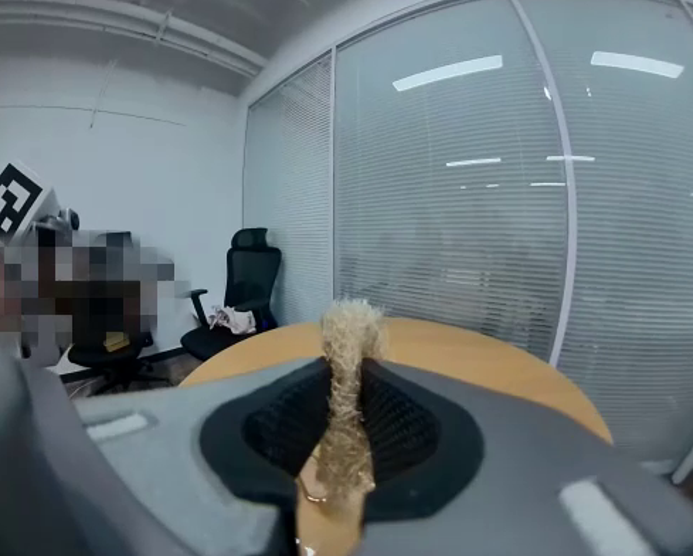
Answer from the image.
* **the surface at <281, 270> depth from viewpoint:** 158cm.
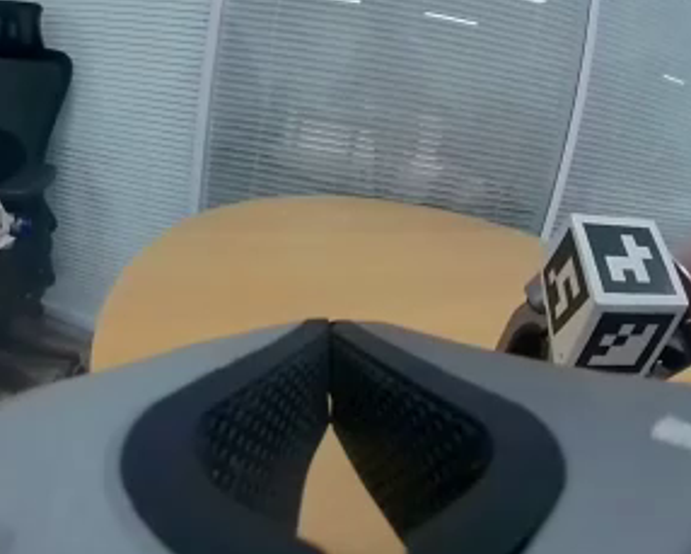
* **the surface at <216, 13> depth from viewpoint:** 78cm.
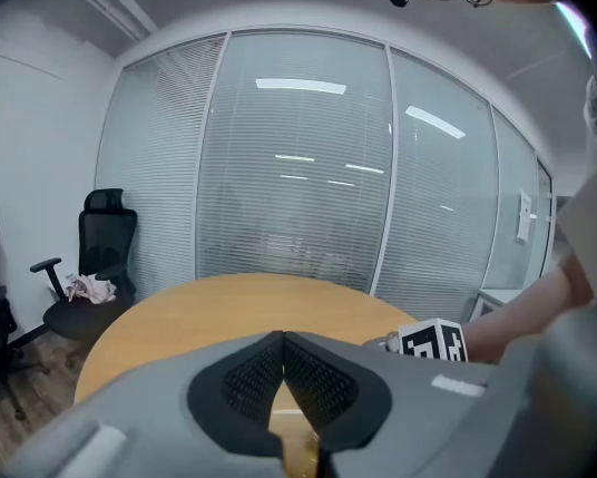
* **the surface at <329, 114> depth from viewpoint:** 84cm.
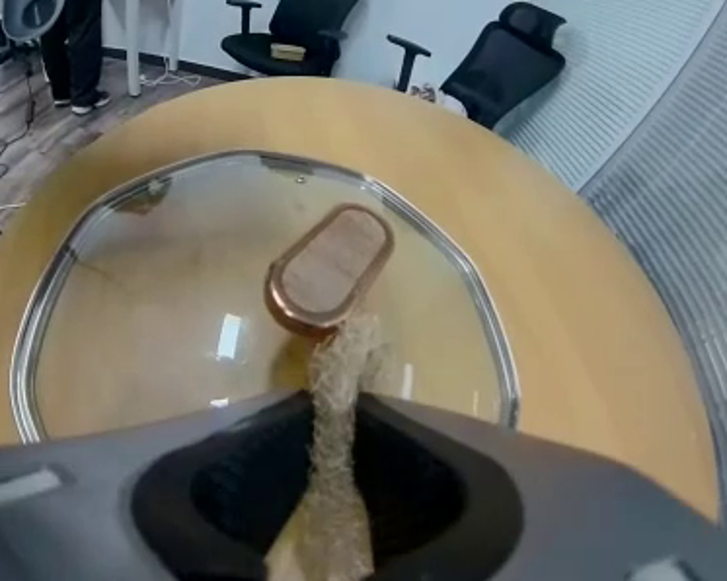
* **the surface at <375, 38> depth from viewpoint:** 143cm.
